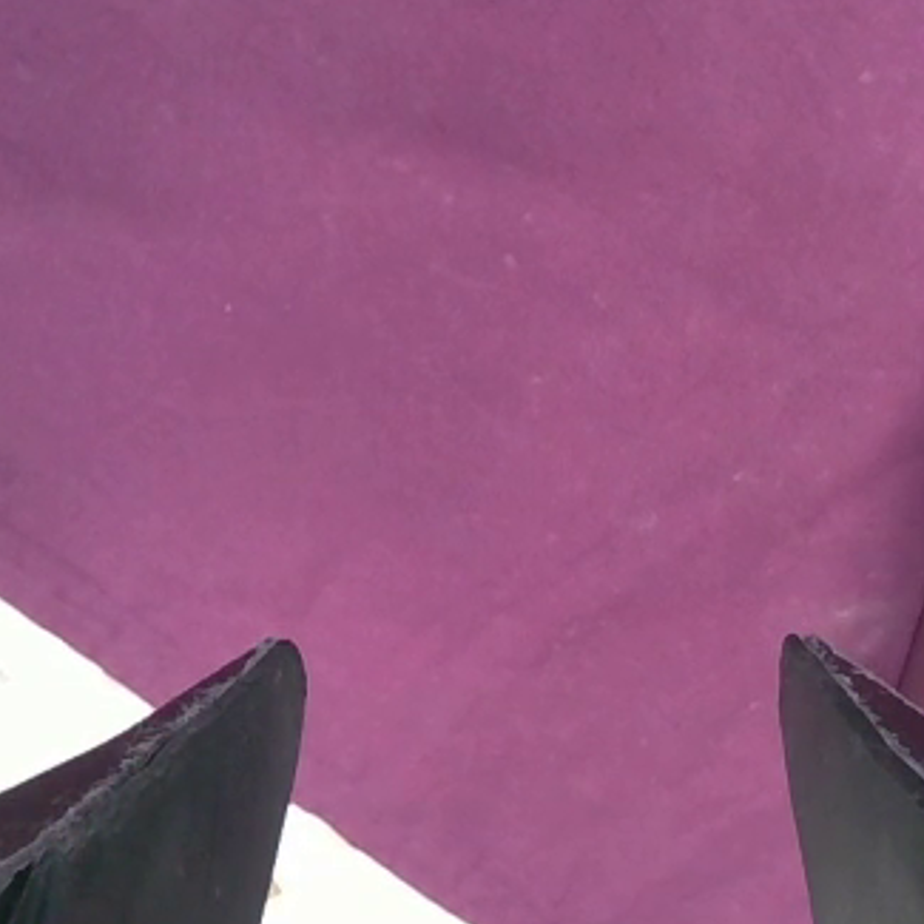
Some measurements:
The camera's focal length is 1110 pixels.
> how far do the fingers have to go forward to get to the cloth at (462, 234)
10.4 cm
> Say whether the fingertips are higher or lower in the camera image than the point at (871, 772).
Higher
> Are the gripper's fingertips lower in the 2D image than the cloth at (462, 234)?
Yes
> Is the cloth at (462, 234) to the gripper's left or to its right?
Left
